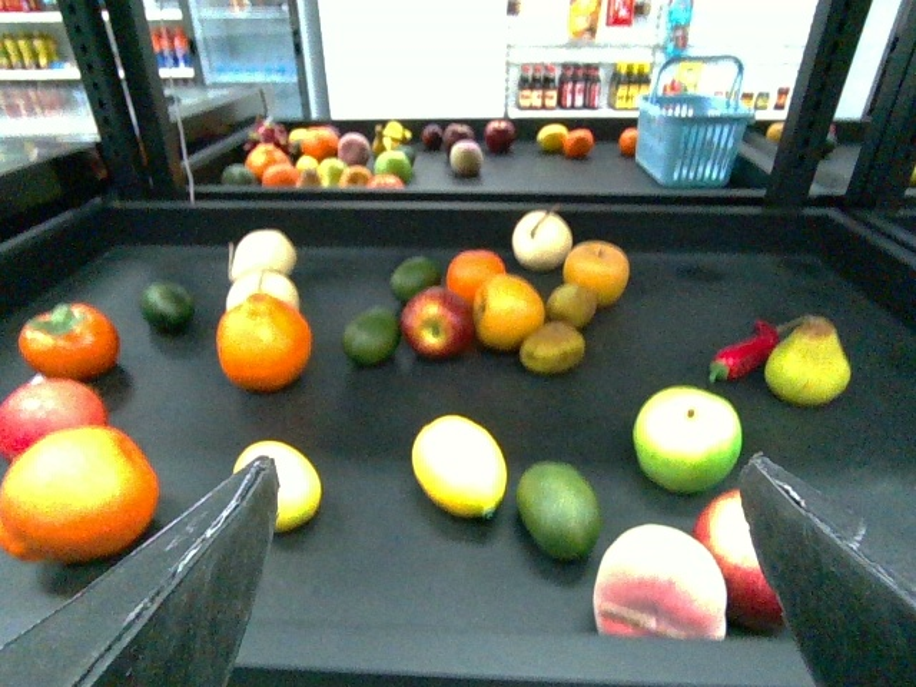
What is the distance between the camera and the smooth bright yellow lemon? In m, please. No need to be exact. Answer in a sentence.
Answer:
Measured from the camera, the smooth bright yellow lemon is 0.45 meters away.
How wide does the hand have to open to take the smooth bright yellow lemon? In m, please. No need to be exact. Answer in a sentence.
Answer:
The smooth bright yellow lemon has a width of 0.08 meters.
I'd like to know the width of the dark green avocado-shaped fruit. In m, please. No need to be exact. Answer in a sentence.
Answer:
The width across the dark green avocado-shaped fruit works out to 0.06 meters.
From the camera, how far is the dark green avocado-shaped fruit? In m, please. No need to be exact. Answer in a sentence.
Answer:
The range from the camera to the dark green avocado-shaped fruit is 0.42 meters.
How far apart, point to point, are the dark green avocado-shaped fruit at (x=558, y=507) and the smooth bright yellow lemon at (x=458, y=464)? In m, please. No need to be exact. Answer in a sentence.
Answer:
The distance from the dark green avocado-shaped fruit to the smooth bright yellow lemon is 0.08 meters.
